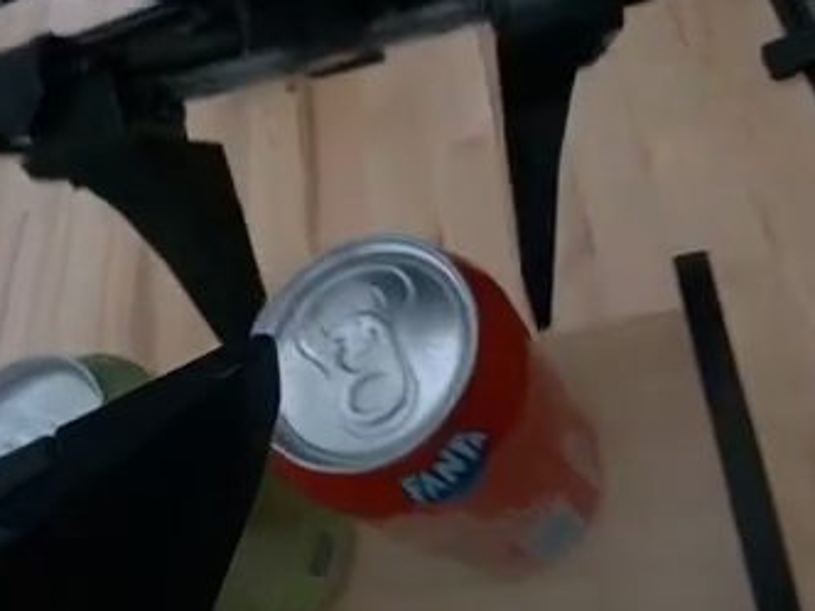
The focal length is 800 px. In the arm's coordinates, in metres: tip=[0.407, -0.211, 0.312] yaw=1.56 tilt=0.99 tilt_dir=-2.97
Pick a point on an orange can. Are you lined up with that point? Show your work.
Orange can: pixel (421, 403)
Spot straight below the gripper: (670, 607)
Gap right in the picture ≈ -0.034 m
Gap up in the picture ≈ 0.016 m
Picture right, in the arm's axes = (cos(yaw), sin(yaw)) = (cos(1.56), sin(1.56)) = (0.011, 1.000)
Picture up, in the arm's axes = (-sin(yaw), cos(yaw)) = (-1.000, 0.011)
Move = gap right × picture right + gap up × picture up = -0.034 × (0.011, 1.000) + 0.016 × (-1.000, 0.011) = (-0.016, -0.034) m
New position = tip + move = (0.407, -0.211) + (-0.016, -0.034) = (0.391, -0.245) m
Length of the move = √((-0.016)² + (-0.034)²) = 0.038 m
Lined up (within 0.02 m)? 0.038 ≥ 0.02, so no
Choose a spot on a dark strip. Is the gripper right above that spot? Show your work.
Dark strip: pixel (727, 433)
Spot straight below the gripper: (670, 607)
Gap right in the picture ≈ 0.026 m
Gap up in the picture ≈ 0.044 m
Picture right, in the arm's axes = (cos(yaw), sin(yaw)) = (cos(1.56), sin(1.56)) = (0.011, 1.000)
Picture up, in the arm's axes = (-sin(yaw), cos(yaw)) = (-1.000, 0.011)
Move = gap right × picture right + gap up × picture up = 0.026 × (0.011, 1.000) + 0.044 × (-1.000, 0.011) = (-0.044, 0.026) m
New position = tip + move = (0.407, -0.211) + (-0.044, 0.026) = (0.363, -0.185) m
Length of the move = √((-0.044)² + 0.026²) = 0.051 m
Lined up (within 0.02 m)? 0.051 ≥ 0.02, so no
